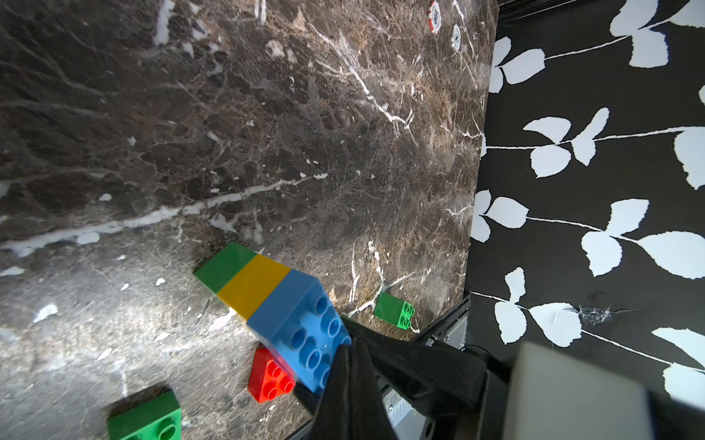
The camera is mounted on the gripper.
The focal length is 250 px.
the surface at (x=189, y=307) range from camera: 17 centimeters
the long blue brick at (x=301, y=330) distance from viewpoint: 10 centimeters
distance the yellow brick at (x=254, y=286) to the green brick at (x=224, y=267): 4 centimeters
